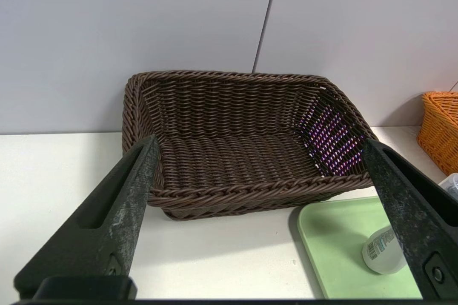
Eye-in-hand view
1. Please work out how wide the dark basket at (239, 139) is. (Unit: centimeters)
18.7 centimeters
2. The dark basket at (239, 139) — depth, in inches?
17.1 inches
